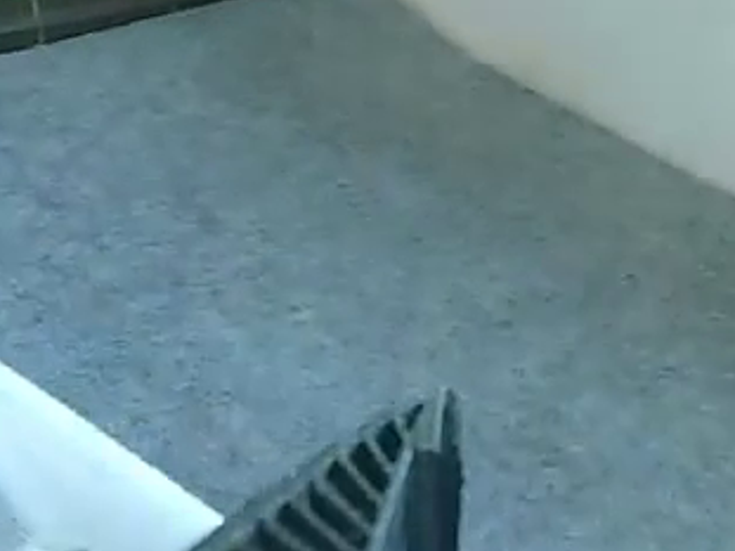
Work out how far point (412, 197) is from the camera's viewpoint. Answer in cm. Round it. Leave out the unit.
50
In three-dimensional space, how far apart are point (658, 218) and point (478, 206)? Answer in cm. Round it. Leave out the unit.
8
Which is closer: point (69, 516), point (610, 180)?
point (69, 516)
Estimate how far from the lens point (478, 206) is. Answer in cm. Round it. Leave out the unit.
49
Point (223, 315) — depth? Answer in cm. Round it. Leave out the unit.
44
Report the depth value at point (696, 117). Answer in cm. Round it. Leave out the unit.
50
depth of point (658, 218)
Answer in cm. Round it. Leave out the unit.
48
